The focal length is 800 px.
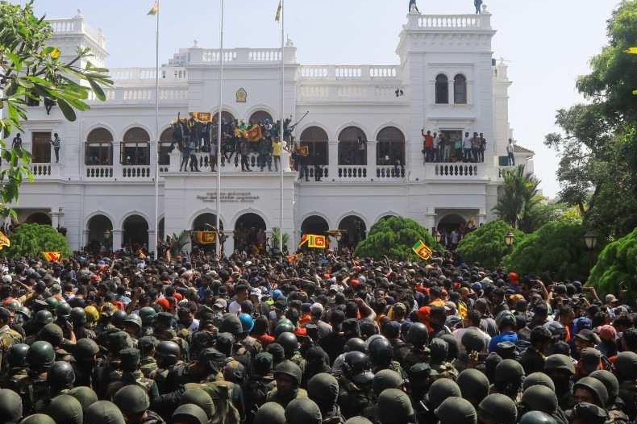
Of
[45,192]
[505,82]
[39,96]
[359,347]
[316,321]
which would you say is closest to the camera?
[39,96]

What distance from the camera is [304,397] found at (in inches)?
207

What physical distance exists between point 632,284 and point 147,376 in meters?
8.25

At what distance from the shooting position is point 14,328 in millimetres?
7938

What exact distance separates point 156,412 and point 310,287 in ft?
21.6

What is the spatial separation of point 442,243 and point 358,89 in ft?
25.3

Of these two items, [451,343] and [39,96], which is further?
[451,343]

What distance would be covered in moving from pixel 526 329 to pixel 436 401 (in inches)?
111

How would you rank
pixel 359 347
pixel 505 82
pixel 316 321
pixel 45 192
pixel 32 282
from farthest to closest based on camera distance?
pixel 505 82 > pixel 45 192 > pixel 32 282 > pixel 316 321 > pixel 359 347

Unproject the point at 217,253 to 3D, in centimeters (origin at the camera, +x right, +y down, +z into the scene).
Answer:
(-314, 128, 2465)

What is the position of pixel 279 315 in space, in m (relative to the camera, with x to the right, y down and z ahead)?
(-0.46, 1.20, 9.29)

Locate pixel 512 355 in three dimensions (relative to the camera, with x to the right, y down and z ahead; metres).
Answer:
(1.64, 1.22, 6.88)

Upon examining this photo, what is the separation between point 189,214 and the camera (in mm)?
29561

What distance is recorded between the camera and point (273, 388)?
19.9 feet

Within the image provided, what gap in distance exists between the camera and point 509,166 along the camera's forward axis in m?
34.0

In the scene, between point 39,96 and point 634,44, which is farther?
point 634,44

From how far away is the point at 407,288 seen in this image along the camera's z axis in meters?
12.0

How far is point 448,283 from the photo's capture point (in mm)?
12882

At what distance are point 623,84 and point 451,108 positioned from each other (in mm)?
13253

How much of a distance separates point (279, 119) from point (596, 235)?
17119mm

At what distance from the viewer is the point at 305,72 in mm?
32758

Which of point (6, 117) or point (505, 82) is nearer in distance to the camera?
point (6, 117)

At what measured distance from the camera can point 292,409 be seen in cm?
475
